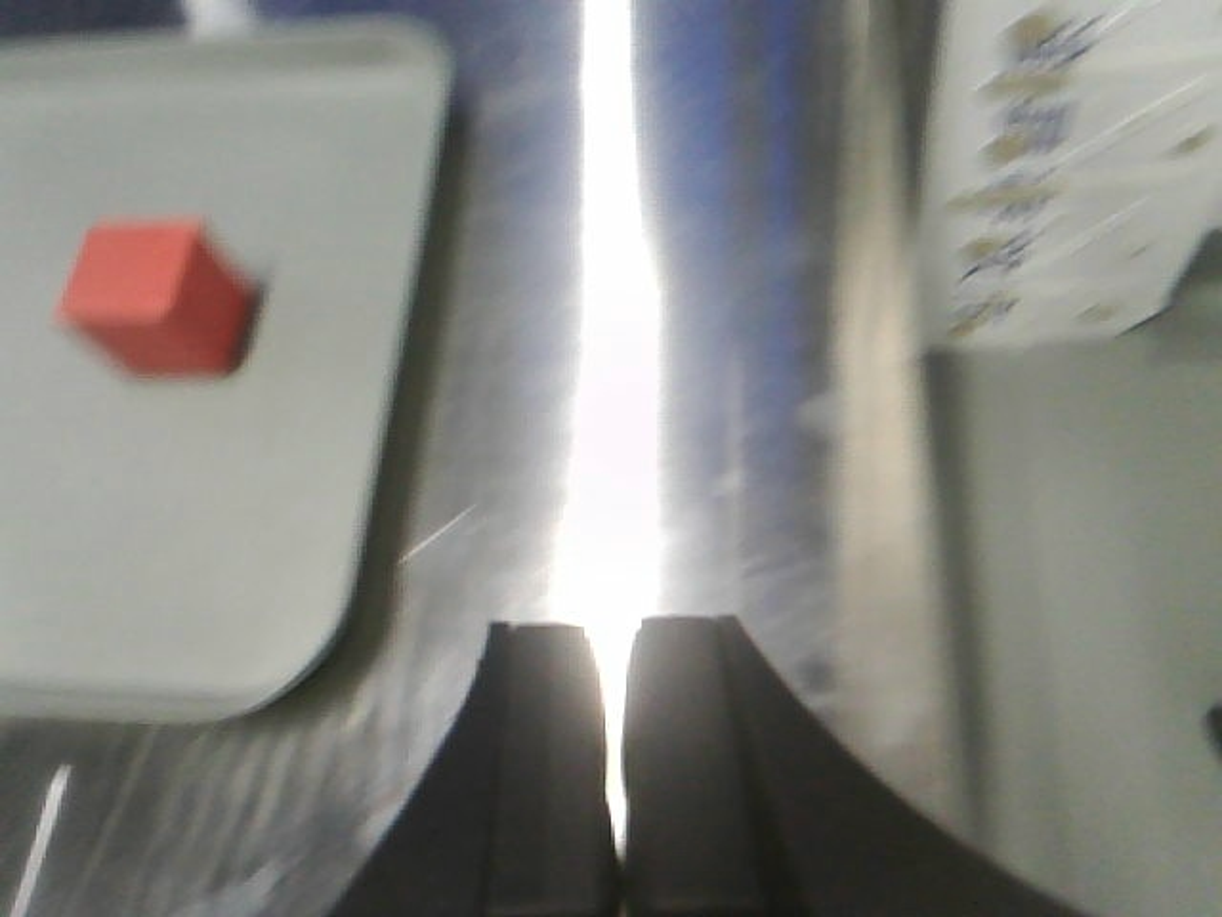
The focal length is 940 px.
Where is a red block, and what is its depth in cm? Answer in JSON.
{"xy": [157, 298], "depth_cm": 27.8}
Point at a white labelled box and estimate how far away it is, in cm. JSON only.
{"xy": [1072, 172], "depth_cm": 87.7}
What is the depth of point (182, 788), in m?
0.26
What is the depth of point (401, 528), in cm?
27.8
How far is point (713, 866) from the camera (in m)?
0.08
